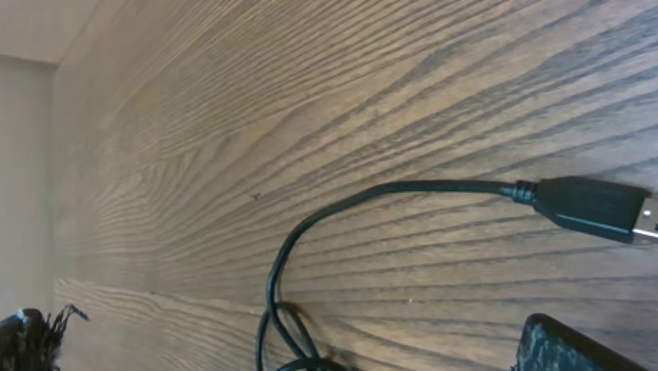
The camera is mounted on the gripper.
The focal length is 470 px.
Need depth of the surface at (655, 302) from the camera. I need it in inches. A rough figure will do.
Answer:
6 inches.
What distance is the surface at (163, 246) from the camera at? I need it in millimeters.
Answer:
426 millimeters.
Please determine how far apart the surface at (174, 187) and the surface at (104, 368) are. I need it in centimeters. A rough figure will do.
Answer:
31 centimeters.
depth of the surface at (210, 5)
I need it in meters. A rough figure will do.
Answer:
0.35 meters.
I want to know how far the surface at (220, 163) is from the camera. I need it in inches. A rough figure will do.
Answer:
14 inches.
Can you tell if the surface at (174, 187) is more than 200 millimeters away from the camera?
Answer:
Yes.
